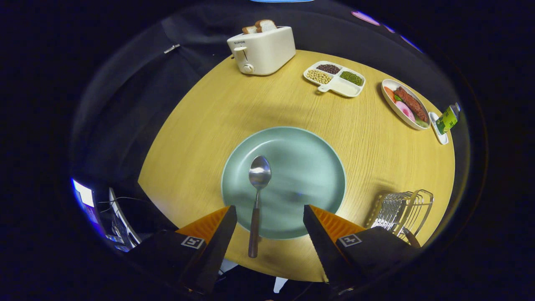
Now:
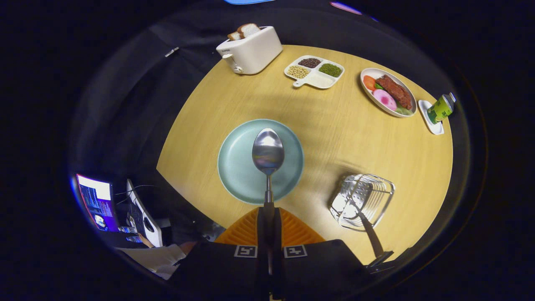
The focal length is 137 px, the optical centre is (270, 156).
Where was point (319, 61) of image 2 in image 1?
[338, 68]
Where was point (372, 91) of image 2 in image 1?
[394, 102]
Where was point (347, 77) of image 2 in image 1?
[368, 87]
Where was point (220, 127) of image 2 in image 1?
[223, 135]
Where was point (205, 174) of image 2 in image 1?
[200, 197]
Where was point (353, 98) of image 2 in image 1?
[377, 110]
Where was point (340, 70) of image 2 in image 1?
[361, 79]
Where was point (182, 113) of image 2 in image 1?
[174, 116]
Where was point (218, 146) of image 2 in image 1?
[220, 161]
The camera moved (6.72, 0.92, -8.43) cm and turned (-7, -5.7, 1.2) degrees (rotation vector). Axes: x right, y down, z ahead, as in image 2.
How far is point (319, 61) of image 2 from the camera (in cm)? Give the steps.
Same point in image 1: (338, 68)
Lens distortion: too large to triangulate
Estimated depth ≈ 32.4 cm
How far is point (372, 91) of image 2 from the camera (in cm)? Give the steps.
Same point in image 1: (394, 102)
Lens distortion: too large to triangulate
Estimated depth ≈ 26.2 cm
